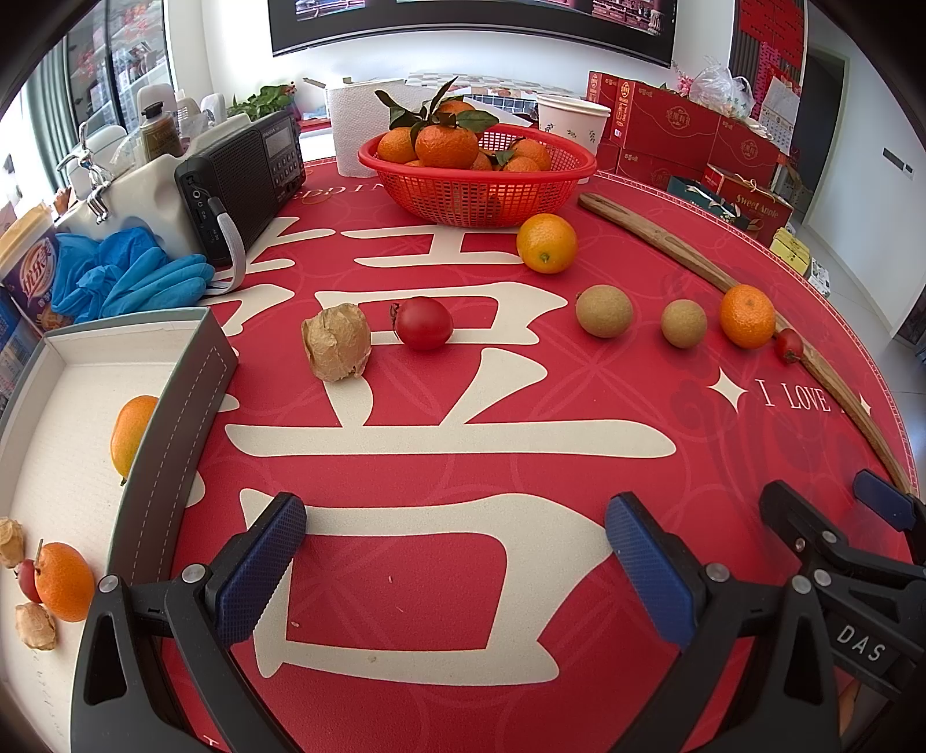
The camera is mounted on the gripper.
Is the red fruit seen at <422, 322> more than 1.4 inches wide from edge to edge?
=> No
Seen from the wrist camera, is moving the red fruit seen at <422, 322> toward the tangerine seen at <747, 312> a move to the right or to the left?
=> Right
